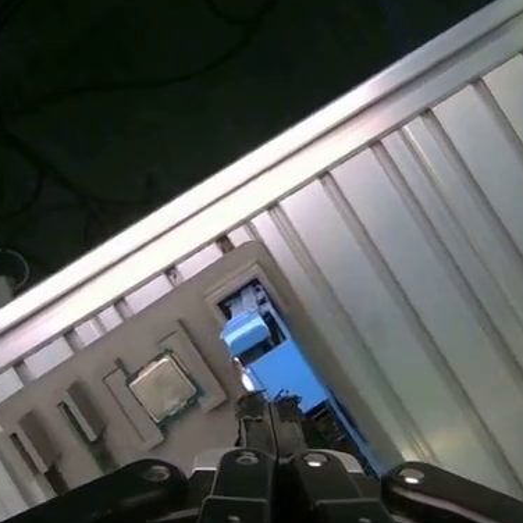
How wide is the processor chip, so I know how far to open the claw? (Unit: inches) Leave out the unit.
1.3
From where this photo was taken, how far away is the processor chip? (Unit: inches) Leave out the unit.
13.5
